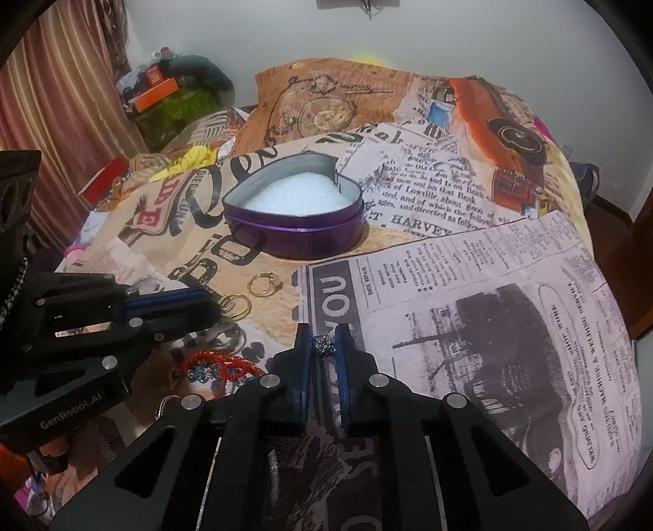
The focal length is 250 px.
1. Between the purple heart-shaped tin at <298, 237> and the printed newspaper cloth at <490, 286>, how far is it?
12.9 cm
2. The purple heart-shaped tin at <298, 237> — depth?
15.9 cm
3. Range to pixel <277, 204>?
18.3 cm
